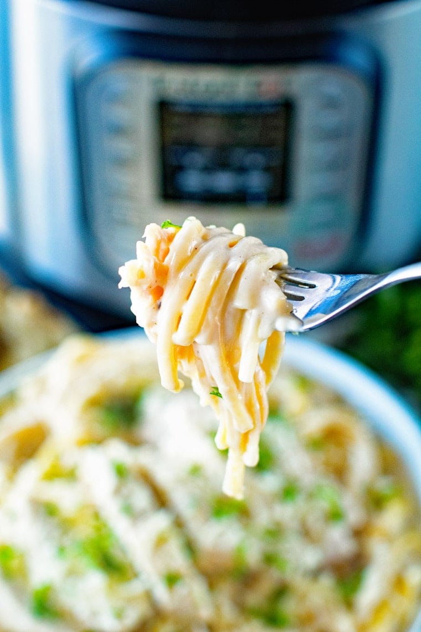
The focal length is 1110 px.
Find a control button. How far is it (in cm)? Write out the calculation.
Pixel: (324, 183)
Opposite edges: (304, 186), (345, 179)
Size in pixels = √((345 - 304)² + (186 - 179)²) = 42 px
Actual size ≈ 2.5 cm
Distance = focal length × actual size / size in pixels = 1110 × 2.5 / 42 = 66.1 cm
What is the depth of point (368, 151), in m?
0.668
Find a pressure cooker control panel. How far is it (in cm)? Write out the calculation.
Pixel: (225, 153)
Opposite edges: (81, 146), (366, 158)
Size in pixels = √((366 - 81)² + (158 - 146)²) = 285 px
Actual size ≈ 16.8 cm
Distance = focal length × actual size / size in pixels = 1110 × 16.8 / 285 = 65.4 cm
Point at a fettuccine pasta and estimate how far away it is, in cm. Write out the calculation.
Pixel: (214, 324)
Opposite edges: (184, 223), (242, 494)
Size in pixels = √((242 - 184)² + (494 - 223)²) = 277 px
Actual size ≈ 11.2 cm
Distance = focal length × actual size / size in pixels = 1110 × 11.2 / 277 = 44.9 cm
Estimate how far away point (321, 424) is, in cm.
59.7
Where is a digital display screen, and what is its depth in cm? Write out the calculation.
Pixel: (225, 151)
Opposite edges: (162, 151), (286, 151)
Size in pixels = 286 - 162 = 124 px
Actual size ≈ 7.3 cm
Distance = focal length × actual size / size in pixels = 1110 × 7.3 / 124 = 65.3 cm
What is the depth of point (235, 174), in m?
0.650
